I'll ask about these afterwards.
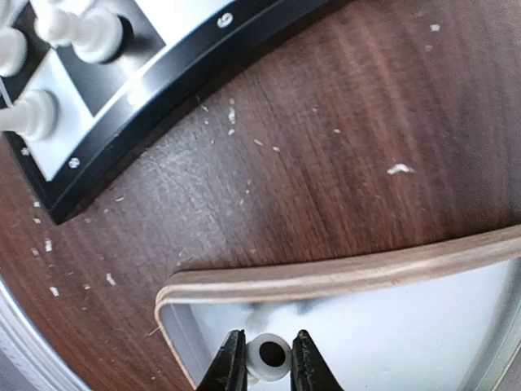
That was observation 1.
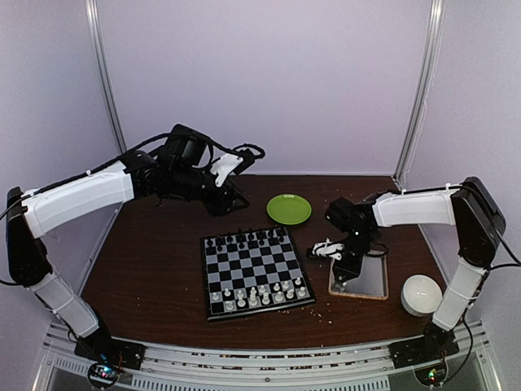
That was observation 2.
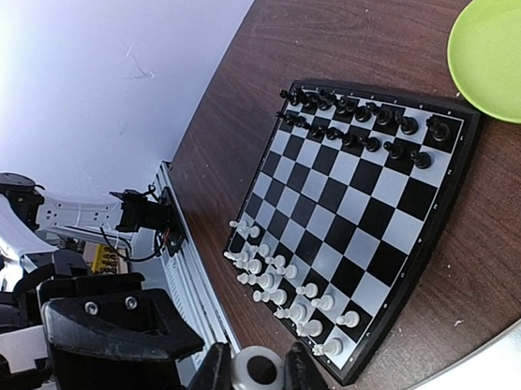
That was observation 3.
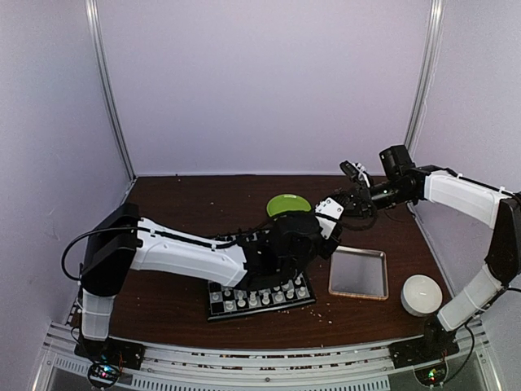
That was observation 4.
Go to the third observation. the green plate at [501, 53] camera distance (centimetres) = 21.2
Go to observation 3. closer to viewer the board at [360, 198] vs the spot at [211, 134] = board at [360, 198]
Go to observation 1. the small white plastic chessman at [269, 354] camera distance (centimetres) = 8.1
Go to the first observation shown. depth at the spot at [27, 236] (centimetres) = 10.9
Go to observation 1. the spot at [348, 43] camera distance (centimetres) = 7.1
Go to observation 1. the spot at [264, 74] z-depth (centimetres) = 7.7
